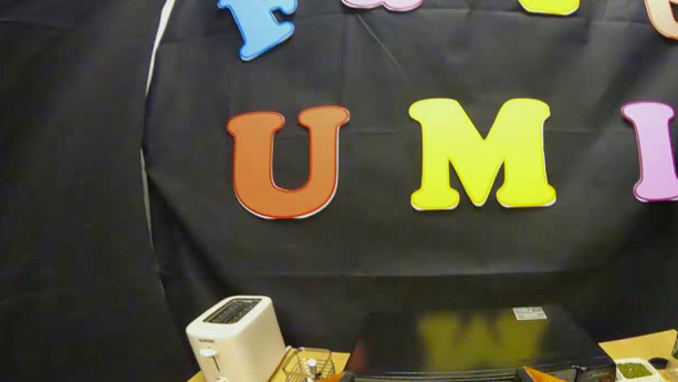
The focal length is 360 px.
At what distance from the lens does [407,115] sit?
0.76 meters

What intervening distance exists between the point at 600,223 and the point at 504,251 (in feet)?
0.77

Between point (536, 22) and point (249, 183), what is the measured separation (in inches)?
32.89

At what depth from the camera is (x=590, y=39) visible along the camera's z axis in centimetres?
66.0

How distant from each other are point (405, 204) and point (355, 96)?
1.001 ft

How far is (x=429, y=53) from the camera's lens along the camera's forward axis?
764 millimetres

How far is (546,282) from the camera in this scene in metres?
0.63

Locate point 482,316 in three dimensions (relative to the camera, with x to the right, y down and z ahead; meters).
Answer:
(0.193, 0.198, 0.432)

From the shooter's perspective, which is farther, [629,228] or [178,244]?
[178,244]

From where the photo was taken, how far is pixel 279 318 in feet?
2.60

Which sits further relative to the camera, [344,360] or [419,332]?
[344,360]

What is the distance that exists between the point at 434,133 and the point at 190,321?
83.5 cm

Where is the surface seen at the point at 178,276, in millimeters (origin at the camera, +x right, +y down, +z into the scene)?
(-449, 238, 865)

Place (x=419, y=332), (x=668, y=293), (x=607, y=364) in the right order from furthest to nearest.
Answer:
(x=668, y=293)
(x=419, y=332)
(x=607, y=364)

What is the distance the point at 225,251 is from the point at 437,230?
1.676 feet

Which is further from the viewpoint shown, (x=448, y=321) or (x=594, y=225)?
(x=594, y=225)

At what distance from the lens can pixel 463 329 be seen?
400 millimetres

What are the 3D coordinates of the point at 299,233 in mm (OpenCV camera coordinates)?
(-92, 104, 788)

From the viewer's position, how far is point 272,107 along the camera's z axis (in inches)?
33.05

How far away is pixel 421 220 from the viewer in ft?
2.38

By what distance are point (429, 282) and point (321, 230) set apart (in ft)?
0.88

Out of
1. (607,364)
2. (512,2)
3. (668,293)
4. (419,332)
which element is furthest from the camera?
(512,2)

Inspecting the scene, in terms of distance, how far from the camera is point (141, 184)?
822mm
